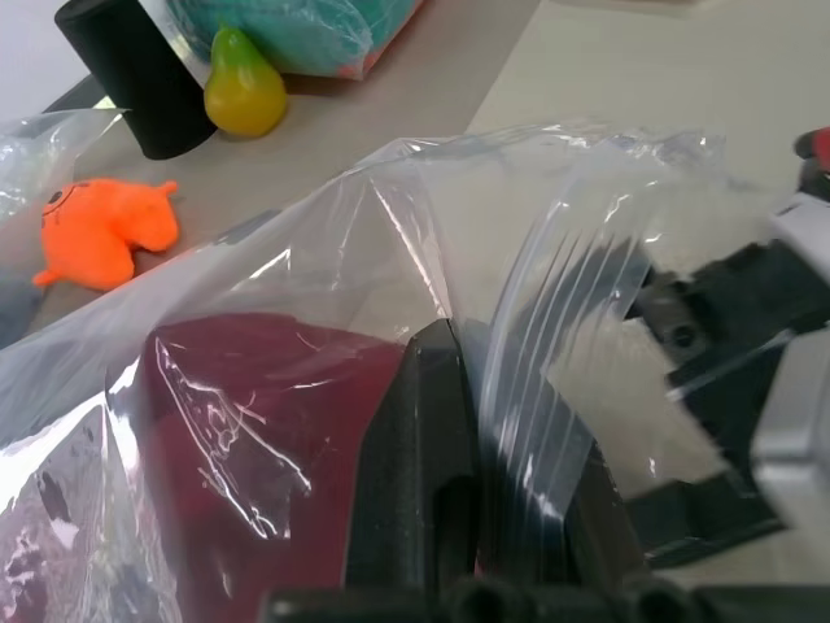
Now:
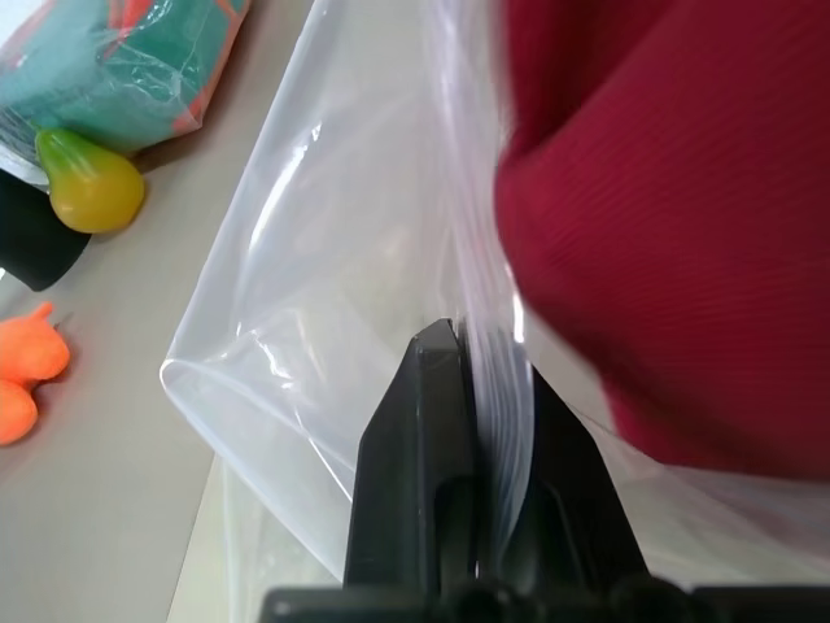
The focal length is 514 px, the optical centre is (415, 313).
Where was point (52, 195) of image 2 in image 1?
[209, 85]
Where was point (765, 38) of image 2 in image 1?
out of view
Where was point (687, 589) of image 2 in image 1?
on the gripper
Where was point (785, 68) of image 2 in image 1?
out of view
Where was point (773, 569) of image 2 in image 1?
out of view
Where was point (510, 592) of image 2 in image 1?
on the gripper
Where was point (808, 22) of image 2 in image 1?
out of view
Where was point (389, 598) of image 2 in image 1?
on the gripper
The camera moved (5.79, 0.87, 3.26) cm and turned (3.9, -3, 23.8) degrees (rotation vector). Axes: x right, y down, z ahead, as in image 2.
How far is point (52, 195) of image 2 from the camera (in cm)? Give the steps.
In image 1: (209, 85)
Lens distortion: small
Without the rotation = (209, 85) rotated by (-3.9, 3, -23.8) degrees = (179, 221)
Shift in x = 179 − 52 = 127 px
Pixels from centre = 179 − 415 = -236 px
Depth = (focal length × move right − pixels from centre × move ahead) / shift = (514 × 5.79 − (-236) × 3.26) / 127 = (2976.06 − (-769.36)) / 127 = 3745.42 / 127 = 29.5 cm
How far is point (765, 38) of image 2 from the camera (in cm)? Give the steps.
In image 1: out of view, so can't triangulate
Depth by eye ≈ 6.4 cm
